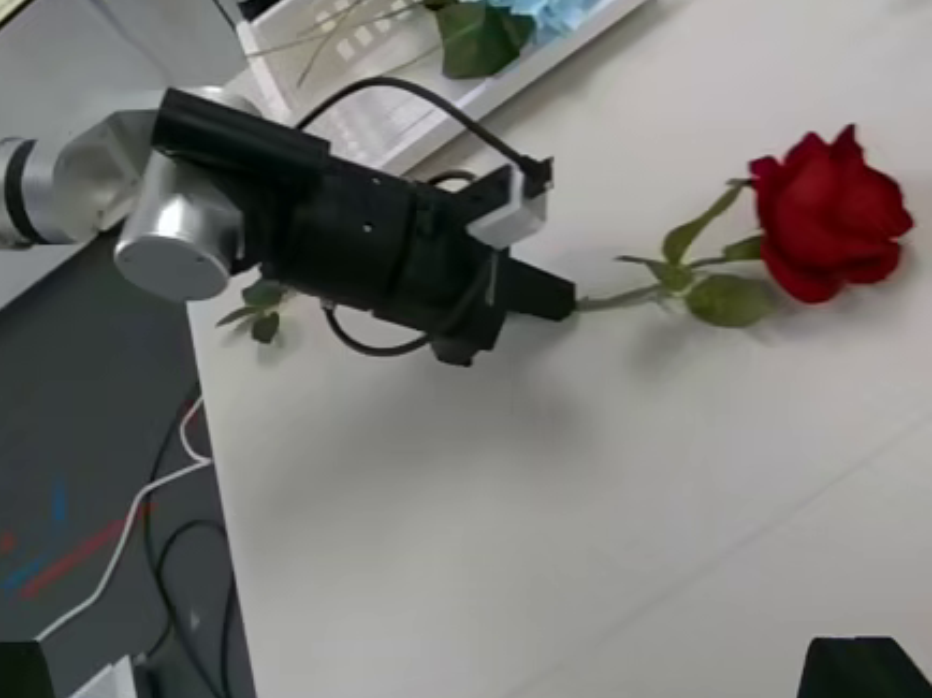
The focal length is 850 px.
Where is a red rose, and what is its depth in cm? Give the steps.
Pixel: (823, 217)
Opposite edges: (800, 145), (855, 282)
Size in pixels = √((855 − 800)² + (282 − 145)²) = 148 px
Actual size ≈ 8.4 cm
Depth = focal length × actual size / size in pixels = 850 × 8.4 / 148 = 48.2 cm
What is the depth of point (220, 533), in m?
1.675
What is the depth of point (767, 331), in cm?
48.5
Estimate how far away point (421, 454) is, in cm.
55.7
